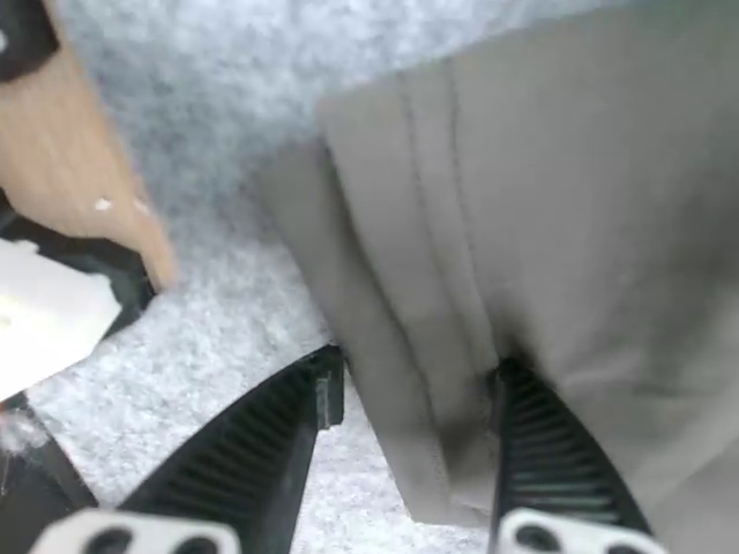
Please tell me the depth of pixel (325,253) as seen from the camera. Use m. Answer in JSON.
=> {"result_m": 0.101}
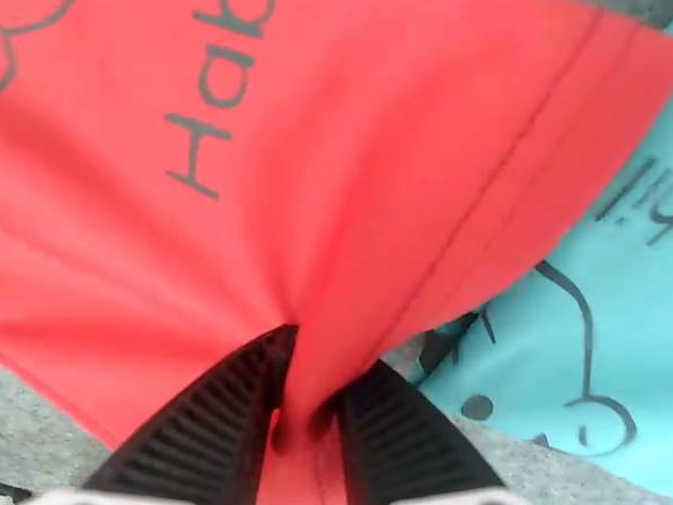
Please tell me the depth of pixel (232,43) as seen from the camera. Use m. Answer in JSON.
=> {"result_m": 0.132}
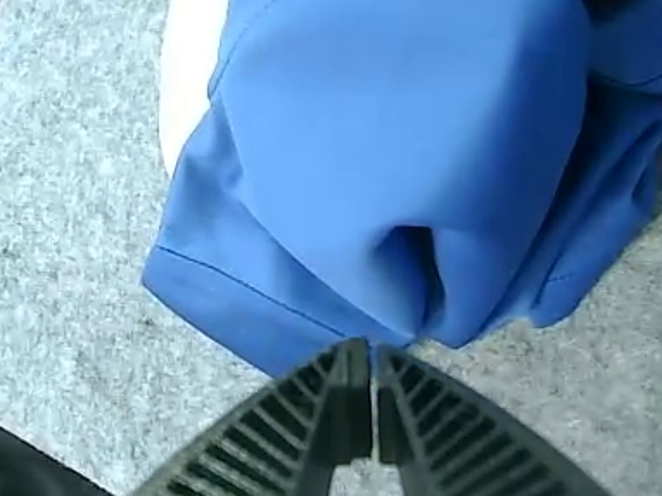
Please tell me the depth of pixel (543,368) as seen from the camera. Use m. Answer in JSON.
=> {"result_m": 0.251}
